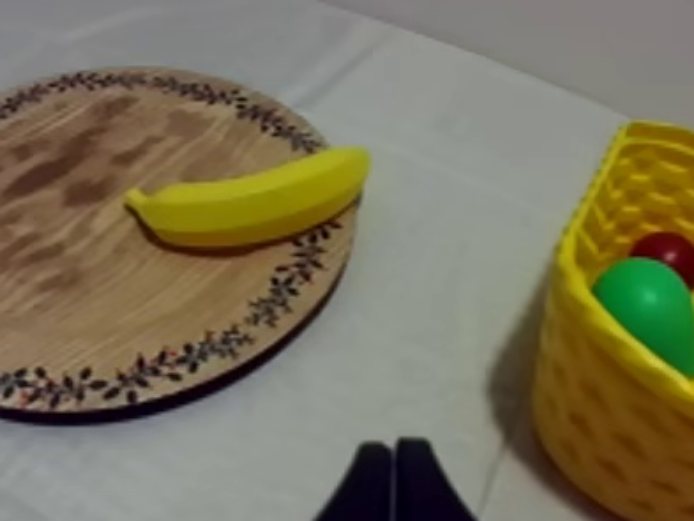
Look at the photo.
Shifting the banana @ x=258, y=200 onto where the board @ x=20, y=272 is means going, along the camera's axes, 13 cm to the left, 4 cm down and 2 cm back.
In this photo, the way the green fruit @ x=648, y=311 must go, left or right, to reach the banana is left.
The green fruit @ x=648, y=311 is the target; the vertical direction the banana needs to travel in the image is down.
